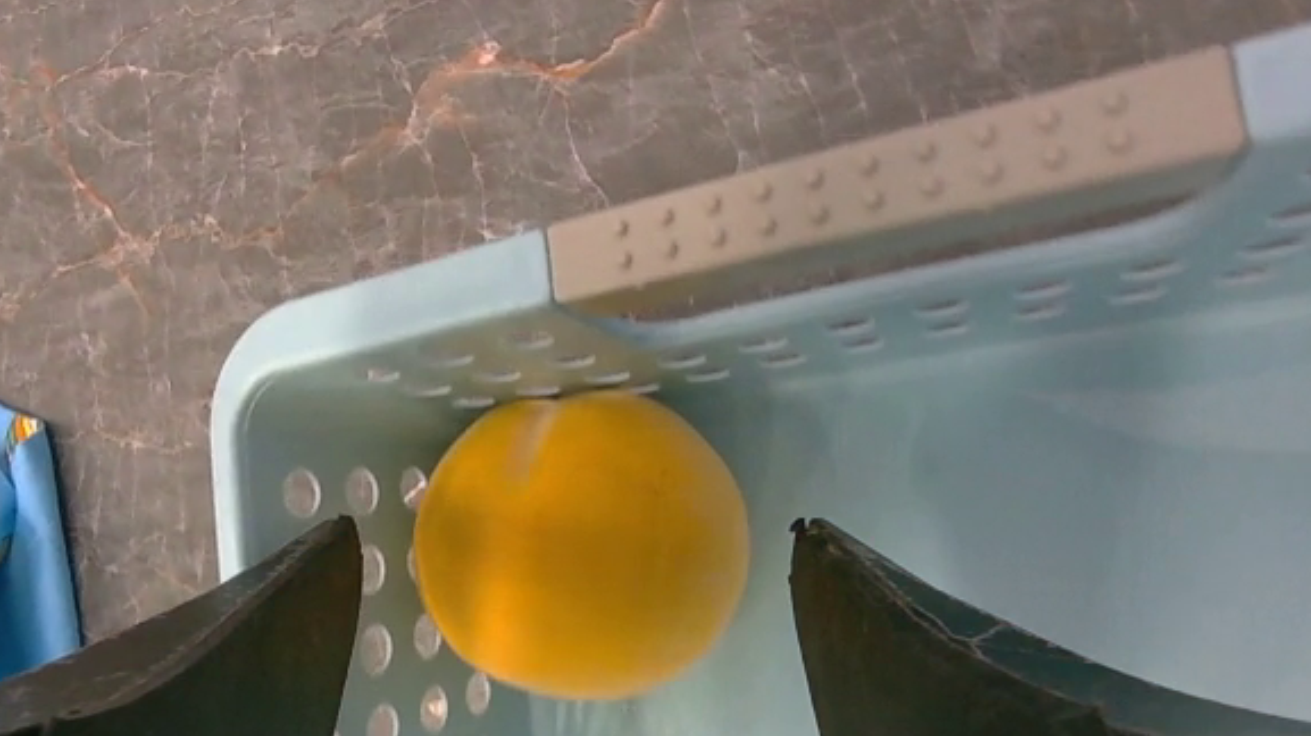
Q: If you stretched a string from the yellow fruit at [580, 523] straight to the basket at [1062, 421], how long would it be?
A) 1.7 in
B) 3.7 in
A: B
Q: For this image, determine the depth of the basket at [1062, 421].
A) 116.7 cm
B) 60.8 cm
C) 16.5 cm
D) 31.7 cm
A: C
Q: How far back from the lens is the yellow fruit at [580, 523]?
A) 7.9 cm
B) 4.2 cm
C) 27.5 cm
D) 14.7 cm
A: D
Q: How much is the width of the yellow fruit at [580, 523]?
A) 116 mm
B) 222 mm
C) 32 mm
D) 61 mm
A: D
